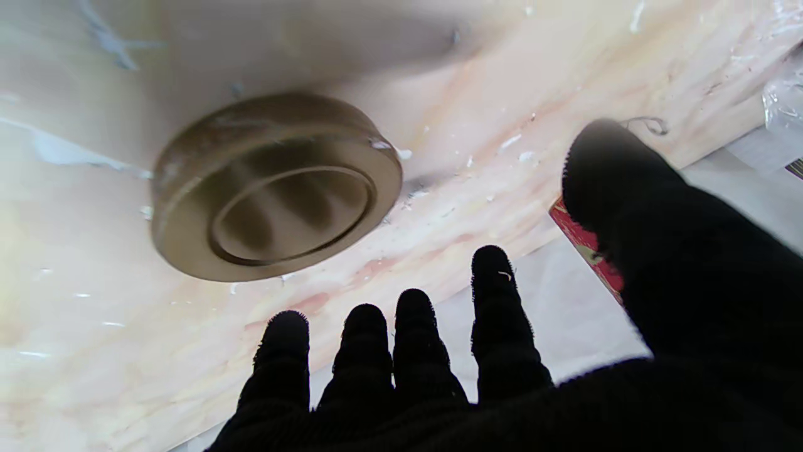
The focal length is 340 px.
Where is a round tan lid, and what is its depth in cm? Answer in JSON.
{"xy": [276, 189], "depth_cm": 11.3}
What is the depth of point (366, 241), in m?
0.219
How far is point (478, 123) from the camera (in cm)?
17.9
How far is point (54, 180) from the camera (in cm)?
9.5
